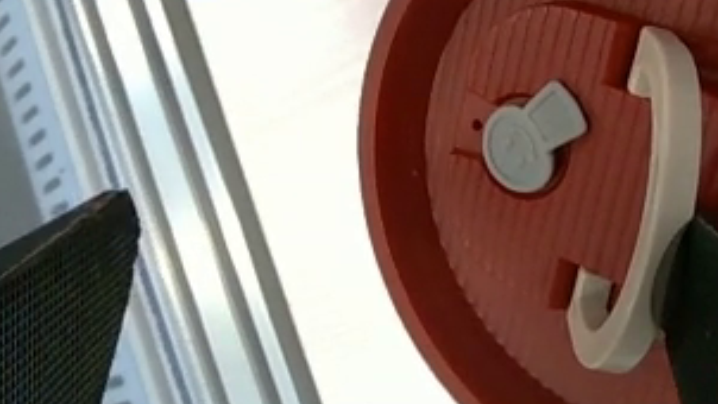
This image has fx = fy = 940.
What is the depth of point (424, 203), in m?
0.19
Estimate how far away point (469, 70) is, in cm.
17.6
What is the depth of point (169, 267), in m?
0.36
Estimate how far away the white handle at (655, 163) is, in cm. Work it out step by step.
True size ≈ 5.0 cm
Edge pixels: (603, 369), (686, 47)
Apparent size = √((686 − 603)² + (369 − 47)²) = 333 px
Distance from the camera = focal length × true size ÷ apparent size = 940 × 5.0 ÷ 333 = 14.1 cm
